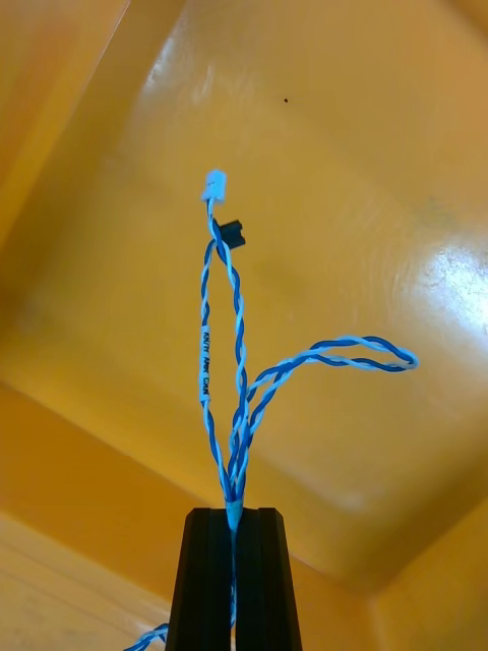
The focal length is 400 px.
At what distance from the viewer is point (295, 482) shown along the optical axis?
238 mm

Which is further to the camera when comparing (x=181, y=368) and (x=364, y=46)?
(x=181, y=368)

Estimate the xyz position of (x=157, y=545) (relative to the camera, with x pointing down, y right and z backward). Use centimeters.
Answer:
(11.3, -4.0, -20.4)

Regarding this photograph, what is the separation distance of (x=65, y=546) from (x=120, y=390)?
79 mm

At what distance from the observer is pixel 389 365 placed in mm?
213

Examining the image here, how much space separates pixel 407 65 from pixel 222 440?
205mm

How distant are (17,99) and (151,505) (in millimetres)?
212

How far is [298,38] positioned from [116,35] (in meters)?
0.08

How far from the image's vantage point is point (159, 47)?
0.564ft

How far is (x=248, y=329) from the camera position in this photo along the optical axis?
0.687 ft

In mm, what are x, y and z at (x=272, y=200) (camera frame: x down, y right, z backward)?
(-59, 18, -190)

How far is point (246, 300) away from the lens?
20.5 centimetres

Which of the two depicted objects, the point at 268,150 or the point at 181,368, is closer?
the point at 268,150

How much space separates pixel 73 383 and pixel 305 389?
0.13 meters

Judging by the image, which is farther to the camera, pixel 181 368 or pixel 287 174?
pixel 181 368

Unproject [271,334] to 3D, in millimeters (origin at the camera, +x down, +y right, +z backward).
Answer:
(5, 19, -210)

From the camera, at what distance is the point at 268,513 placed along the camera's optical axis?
100mm

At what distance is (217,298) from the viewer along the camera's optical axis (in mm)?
205

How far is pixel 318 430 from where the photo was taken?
22.7 centimetres

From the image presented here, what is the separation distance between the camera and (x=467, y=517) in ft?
0.76
